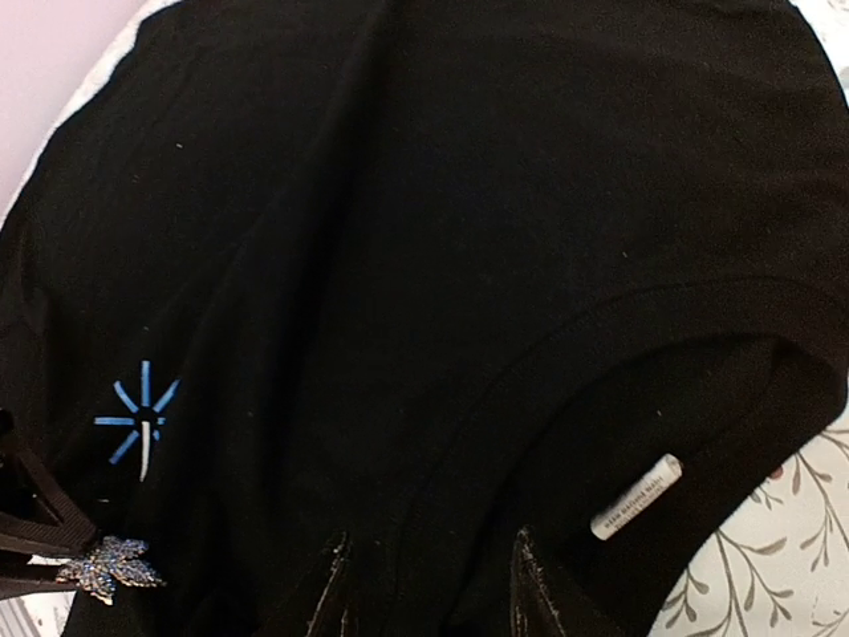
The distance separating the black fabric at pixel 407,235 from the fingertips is 12cm.
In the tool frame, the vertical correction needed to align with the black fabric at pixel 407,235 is 4cm up.
